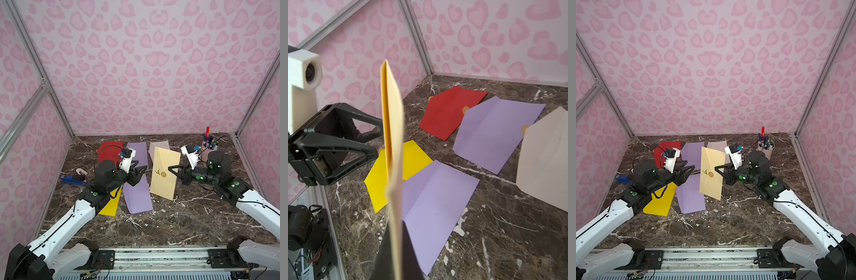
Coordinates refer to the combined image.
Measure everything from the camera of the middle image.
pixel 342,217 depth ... 0.462 m
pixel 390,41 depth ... 0.677 m
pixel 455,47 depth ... 0.666 m
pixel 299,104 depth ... 0.153 m
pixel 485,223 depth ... 0.343 m
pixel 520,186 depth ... 0.361 m
